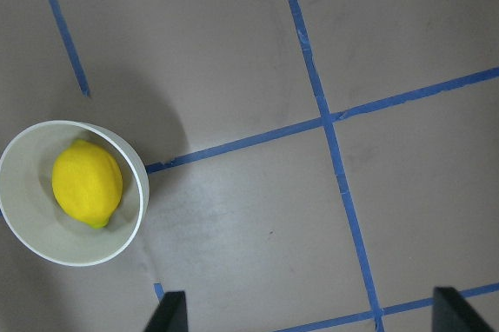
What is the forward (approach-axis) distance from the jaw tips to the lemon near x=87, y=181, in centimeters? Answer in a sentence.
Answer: Along where the gripper points, the separation between its tips and the lemon near x=87, y=181 is 24.4 cm.
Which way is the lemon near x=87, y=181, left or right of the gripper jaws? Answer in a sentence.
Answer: In the photo, the lemon near x=87, y=181 is found to the left of the gripper.
